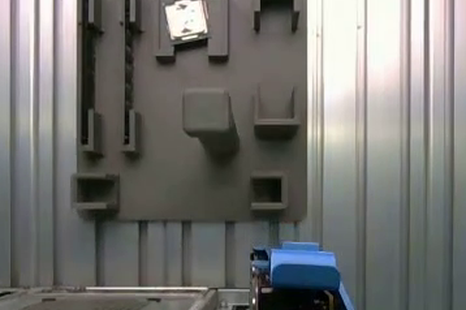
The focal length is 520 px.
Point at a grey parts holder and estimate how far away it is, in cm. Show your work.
Location: (191, 64)
Endpoints: (78, 97), (306, 97)
Size in the image = 306 - 78 = 228 px
Real size: about 19.9 cm
Distance = focal length * real size / size in the image = 520 * 19.9 / 228 = 45.4 cm
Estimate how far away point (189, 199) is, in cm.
46.3
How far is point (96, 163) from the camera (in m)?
0.459
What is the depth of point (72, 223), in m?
0.471
